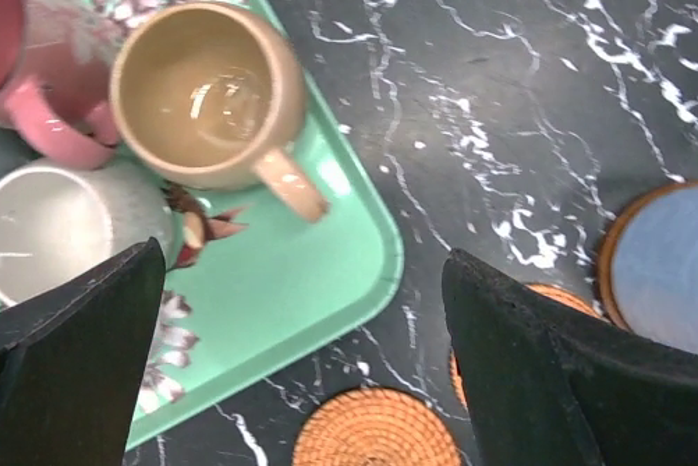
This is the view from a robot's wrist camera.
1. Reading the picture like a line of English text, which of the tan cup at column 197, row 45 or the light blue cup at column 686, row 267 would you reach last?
The light blue cup.
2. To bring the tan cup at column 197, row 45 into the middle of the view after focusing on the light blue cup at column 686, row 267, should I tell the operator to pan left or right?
Left.
